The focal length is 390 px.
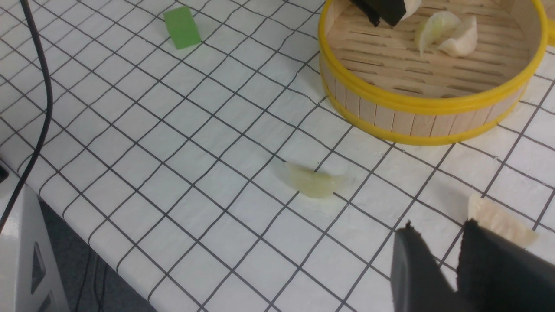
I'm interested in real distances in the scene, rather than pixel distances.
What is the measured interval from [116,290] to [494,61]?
3.845ft

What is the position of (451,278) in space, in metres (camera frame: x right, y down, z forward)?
(0.139, 0.098, 0.334)

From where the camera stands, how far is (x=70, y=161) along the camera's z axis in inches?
18.08

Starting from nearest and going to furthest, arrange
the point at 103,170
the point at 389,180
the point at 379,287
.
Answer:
the point at 379,287 → the point at 389,180 → the point at 103,170

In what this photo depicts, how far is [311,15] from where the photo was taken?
0.523 meters

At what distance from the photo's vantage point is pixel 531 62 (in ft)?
1.165

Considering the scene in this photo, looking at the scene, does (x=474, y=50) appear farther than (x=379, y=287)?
Yes

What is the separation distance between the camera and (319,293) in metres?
0.342

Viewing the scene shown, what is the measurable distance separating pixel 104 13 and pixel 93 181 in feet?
0.969

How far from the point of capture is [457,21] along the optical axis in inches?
16.77

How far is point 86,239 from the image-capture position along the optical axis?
40.7 centimetres

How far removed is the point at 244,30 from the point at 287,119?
16.5 centimetres

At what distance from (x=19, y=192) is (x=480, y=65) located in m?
0.529

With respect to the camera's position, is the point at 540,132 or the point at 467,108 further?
the point at 540,132

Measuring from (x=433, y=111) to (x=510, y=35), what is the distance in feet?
0.499

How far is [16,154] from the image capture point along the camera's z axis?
0.476m

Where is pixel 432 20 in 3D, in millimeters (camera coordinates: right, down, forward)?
(156, -152, 420)

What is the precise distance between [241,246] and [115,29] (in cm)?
39.2

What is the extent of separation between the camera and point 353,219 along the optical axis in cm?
37.2

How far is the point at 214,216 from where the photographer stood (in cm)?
39.5

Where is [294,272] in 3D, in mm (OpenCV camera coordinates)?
(7, 99, 354)

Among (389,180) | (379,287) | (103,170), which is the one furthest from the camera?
(103,170)

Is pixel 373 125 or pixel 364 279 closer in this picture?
pixel 364 279
